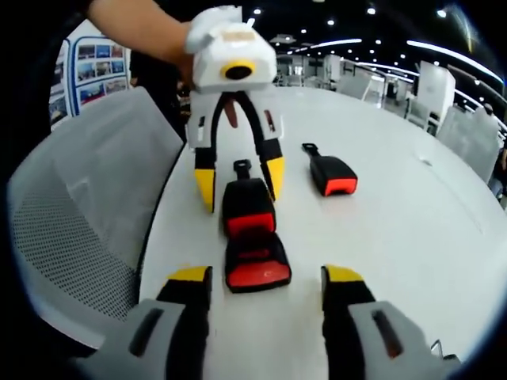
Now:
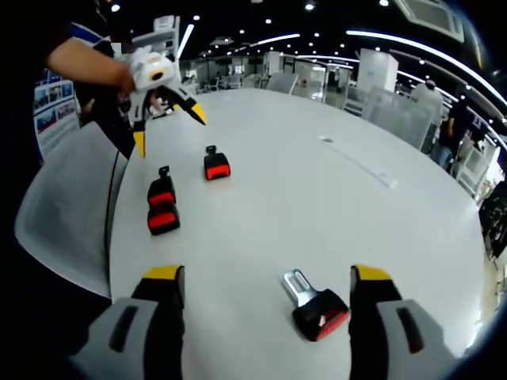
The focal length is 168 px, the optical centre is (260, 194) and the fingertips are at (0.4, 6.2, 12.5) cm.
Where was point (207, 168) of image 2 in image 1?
[324, 177]
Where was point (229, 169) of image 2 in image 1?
[355, 185]
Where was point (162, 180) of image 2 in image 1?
[248, 185]
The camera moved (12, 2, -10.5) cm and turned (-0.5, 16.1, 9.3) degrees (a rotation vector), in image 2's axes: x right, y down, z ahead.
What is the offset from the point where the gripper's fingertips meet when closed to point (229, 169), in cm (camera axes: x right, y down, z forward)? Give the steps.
In image 1: (355, 185)
Lens distortion: too large to triangulate
Estimated depth: about 31.8 cm
Right of the camera = (x - centre x) * depth / focal length = (229 - 260) * 31.8 / 168 = -5.9 cm
Down from the camera = (y - centre y) * depth / focal length = (169 - 194) * 31.8 / 168 = -4.7 cm
Offset = (right, down, depth) - fingertips = (-5.9, -4.7, 31.8) - (0.4, 6.2, 12.5) = (-6.3, -10.9, 19.3) cm
Between the fingers? no
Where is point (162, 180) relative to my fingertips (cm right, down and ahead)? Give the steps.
In image 1: (248, 185)
Lens distortion: too large to triangulate
Estimated depth: about 27.5 cm
Right of the camera: about -18.2 cm
Down from the camera: about -2.5 cm
Offset = (right, down, depth) - fingertips = (-18.2, -2.5, 27.5) - (0.4, 6.2, 12.5) = (-18.6, -8.7, 15.0) cm
Between the fingers? no
